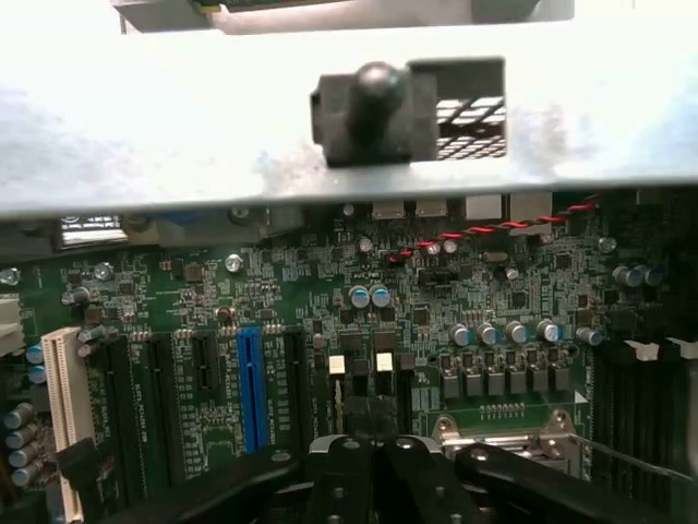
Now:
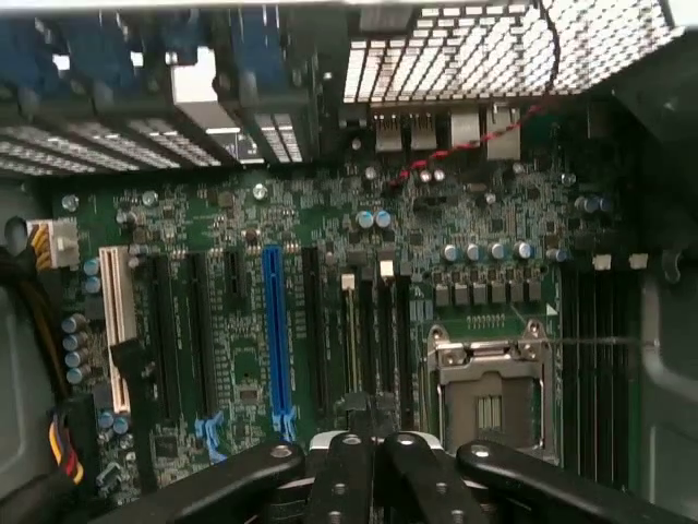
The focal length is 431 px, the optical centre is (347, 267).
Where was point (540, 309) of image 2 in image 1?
[567, 397]
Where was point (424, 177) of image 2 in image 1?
[432, 249]
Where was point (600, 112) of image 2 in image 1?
hidden
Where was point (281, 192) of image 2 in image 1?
[260, 263]
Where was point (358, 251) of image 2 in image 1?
[351, 332]
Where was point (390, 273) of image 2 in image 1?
[389, 367]
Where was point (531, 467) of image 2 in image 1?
on the gripper
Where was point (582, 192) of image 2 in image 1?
[623, 260]
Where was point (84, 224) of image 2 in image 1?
[28, 300]
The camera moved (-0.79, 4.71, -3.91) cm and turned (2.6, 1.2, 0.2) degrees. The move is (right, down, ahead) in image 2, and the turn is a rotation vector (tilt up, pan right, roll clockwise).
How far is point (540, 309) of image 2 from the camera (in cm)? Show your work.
Match in image 1: (567, 397)
Lens distortion: small
Without the rotation = (567, 397) rotated by (-2.6, -1.2, -0.2) degrees = (559, 416)
Shift in y = 416 − 309 = 107 px
Pixels from centre = 416 − 267 = 149 px
Depth = (focal length × move down − pixels from centre × move ahead) ÷ shift = (431 × 4.71 − 149 × (-3.91)) ÷ 107 = (2030.01 − (-582.59)) ÷ 107 = 2612.6 ÷ 107 = 24.4 cm
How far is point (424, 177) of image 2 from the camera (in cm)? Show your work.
Match in image 1: (432, 249)
Lens distortion: small
Without the rotation = (432, 249) rotated by (-2.6, -1.2, -0.2) degrees = (423, 268)
Shift in y = 268 − 177 = 91 px
Pixels from centre = 268 − 267 = 1 px
Depth = (focal length × move down − pixels from centre × move ahead) ÷ shift = (431 × 4.71 − 1 × (-3.91)) ÷ 91 = (2030.01 − (-3.91)) ÷ 91 = 2033.92 ÷ 91 = 22.4 cm
